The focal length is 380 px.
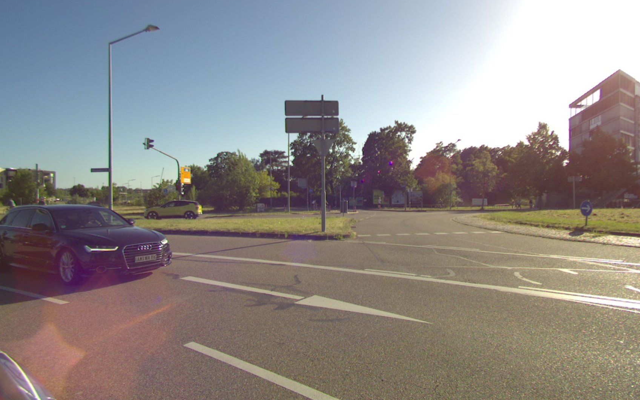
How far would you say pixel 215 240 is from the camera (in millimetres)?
13656

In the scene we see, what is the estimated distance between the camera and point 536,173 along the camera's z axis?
55010mm

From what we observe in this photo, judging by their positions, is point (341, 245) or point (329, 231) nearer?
point (341, 245)

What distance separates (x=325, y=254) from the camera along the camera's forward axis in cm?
967

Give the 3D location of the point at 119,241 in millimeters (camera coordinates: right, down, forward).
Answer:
(-4125, 818, 7823)

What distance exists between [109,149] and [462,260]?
1902 centimetres

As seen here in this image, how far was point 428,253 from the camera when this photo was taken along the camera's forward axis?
9.41 meters

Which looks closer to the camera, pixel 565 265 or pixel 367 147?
pixel 565 265

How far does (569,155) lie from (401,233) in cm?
5670

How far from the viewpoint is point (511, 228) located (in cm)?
1525

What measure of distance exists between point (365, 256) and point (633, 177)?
64133mm

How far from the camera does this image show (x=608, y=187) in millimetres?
54904

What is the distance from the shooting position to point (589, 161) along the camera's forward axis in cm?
5485

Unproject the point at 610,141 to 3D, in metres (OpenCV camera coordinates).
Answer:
(43.11, -8.38, 54.95)

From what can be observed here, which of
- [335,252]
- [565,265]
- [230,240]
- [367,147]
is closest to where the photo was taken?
[565,265]

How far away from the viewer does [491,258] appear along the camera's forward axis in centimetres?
852

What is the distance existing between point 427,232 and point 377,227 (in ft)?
12.0

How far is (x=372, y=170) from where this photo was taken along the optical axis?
68.9 metres

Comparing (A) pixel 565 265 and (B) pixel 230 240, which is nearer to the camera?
(A) pixel 565 265

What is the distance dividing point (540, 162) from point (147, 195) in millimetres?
56422

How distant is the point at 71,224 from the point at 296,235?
6.76 meters

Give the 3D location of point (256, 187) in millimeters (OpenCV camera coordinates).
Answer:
(-8081, -1519, 47892)

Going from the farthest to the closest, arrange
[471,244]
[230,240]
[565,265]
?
[230,240], [471,244], [565,265]
